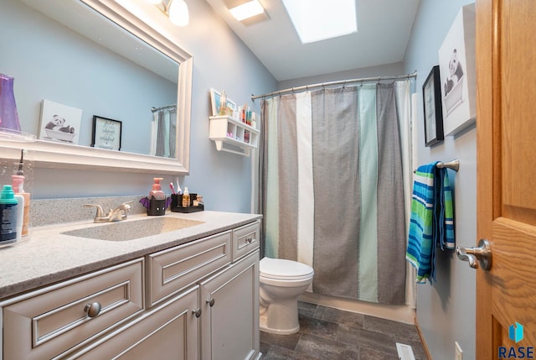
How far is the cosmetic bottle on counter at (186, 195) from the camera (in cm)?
139.9
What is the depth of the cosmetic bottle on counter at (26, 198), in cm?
69.9
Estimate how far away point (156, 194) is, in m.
1.238
